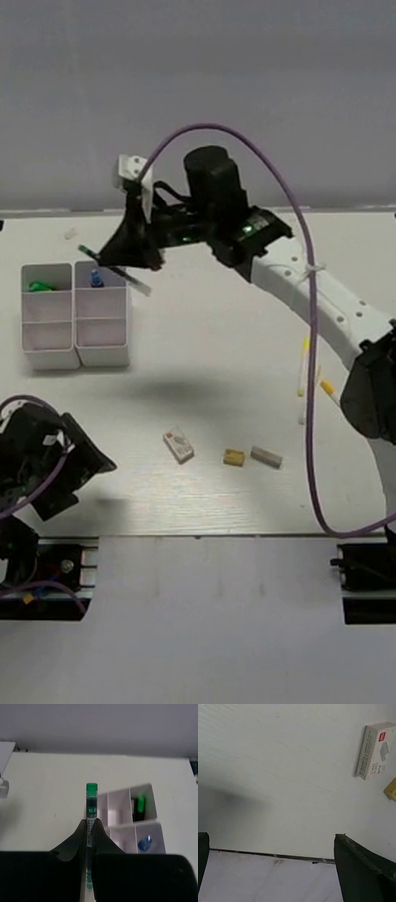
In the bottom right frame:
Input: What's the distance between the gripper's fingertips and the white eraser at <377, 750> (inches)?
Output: 6.2
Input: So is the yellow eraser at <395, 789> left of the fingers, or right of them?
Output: right
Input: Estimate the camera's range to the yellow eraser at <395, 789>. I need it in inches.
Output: 11.9
